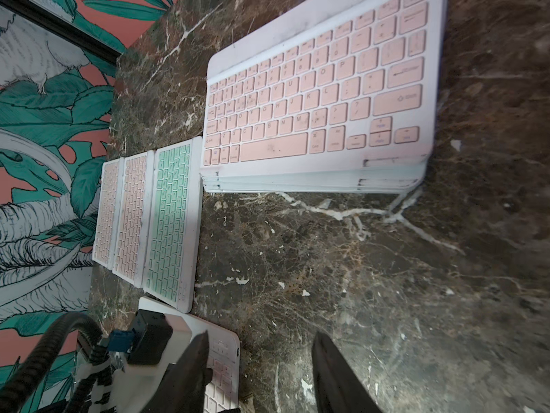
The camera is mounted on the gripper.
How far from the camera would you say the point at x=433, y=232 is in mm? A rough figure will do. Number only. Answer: 176
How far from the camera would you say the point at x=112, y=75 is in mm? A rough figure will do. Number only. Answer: 653
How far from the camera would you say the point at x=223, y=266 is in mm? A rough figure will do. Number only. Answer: 295
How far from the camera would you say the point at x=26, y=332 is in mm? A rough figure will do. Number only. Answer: 507
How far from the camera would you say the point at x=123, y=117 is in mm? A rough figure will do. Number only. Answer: 555
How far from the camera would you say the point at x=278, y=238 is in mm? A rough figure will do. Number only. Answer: 251
